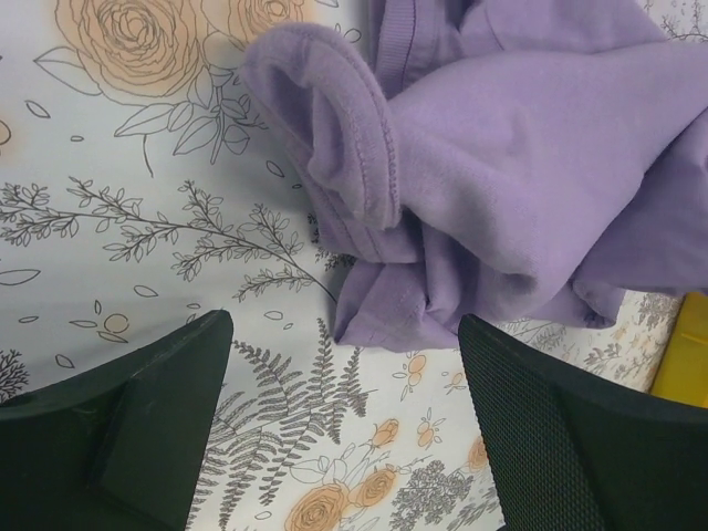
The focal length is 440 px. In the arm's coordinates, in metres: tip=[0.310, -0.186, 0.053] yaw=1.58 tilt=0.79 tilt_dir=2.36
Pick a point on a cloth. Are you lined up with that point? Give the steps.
Cloth: at (470, 187)
Going straight down, the gripper lands at: (288, 287)
Error right in the picture ≈ 0.021 m
Error up in the picture ≈ 0.049 m
Picture right, in the arm's axes = (cos(yaw), sin(yaw)) = (cos(1.58), sin(1.58)) = (-0.009, 1.000)
Picture up, in the arm's axes = (-sin(yaw), cos(yaw)) = (-1.000, -0.009)
Move = error right × picture right + error up × picture up = 0.021 × (-0.009, 1.000) + 0.049 × (-1.000, -0.009) = (-0.049, 0.021) m
Target = tip + move = (0.310, -0.186) + (-0.049, 0.021) = (0.261, -0.165) m
Length of the move = √((-0.049)² + 0.021²) = 0.053 m
Lined up (within 0.02 m)? 0.053 ≥ 0.02, so no
